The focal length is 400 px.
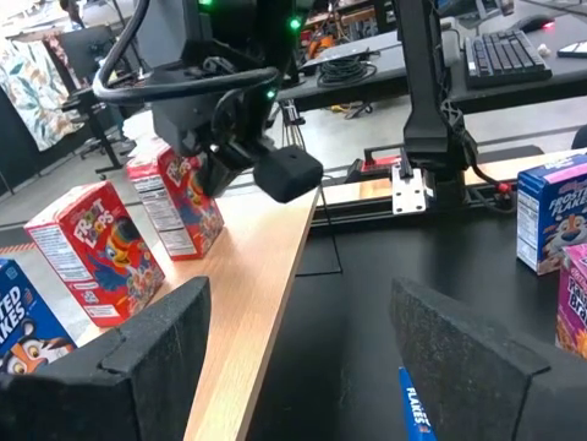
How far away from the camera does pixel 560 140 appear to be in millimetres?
2500

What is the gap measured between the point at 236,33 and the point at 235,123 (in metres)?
0.076

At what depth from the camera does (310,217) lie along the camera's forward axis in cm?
45.5

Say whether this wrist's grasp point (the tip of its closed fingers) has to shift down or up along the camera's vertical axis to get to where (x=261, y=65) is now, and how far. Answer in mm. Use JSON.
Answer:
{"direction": "up", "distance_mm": 138}

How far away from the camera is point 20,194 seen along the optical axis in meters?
4.360

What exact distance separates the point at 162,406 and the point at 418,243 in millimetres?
564

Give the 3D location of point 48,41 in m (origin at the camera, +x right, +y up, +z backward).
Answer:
(-2.831, 2.071, -4.355)

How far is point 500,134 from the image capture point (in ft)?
9.091

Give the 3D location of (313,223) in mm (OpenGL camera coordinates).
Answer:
(33, -5, -693)

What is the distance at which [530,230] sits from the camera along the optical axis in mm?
471

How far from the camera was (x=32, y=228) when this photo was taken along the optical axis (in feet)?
1.003

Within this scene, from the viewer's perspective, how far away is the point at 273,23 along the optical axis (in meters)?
0.286

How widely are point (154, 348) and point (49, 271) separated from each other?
2.961 m

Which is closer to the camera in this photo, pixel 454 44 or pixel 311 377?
pixel 311 377

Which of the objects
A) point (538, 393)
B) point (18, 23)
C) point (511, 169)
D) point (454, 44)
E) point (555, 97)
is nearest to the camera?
point (538, 393)

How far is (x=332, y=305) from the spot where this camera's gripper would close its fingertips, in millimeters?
430

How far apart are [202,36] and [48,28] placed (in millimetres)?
5580

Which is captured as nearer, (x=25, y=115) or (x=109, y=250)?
(x=109, y=250)

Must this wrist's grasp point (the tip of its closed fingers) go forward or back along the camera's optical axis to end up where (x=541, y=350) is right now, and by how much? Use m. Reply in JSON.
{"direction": "back", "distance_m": 0.042}

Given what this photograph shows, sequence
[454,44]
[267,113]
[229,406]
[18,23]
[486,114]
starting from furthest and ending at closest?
[18,23]
[486,114]
[454,44]
[267,113]
[229,406]

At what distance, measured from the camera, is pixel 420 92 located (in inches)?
21.27

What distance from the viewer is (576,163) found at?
0.442 meters

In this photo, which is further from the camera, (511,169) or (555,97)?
(555,97)

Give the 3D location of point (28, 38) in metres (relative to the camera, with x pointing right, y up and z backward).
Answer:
(-3.115, 2.139, -4.419)

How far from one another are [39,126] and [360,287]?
5.276 metres

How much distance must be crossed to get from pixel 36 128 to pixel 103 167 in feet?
3.575

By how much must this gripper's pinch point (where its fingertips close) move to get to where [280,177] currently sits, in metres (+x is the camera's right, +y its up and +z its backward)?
(-0.013, 0.055, -0.209)
